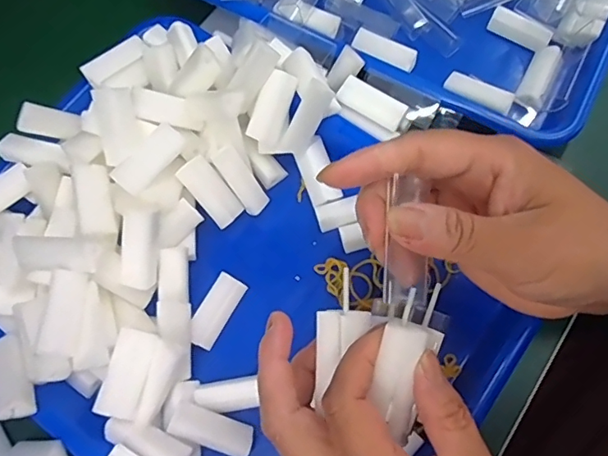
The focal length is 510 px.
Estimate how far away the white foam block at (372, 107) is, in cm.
33.4
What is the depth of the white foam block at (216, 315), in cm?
31.3
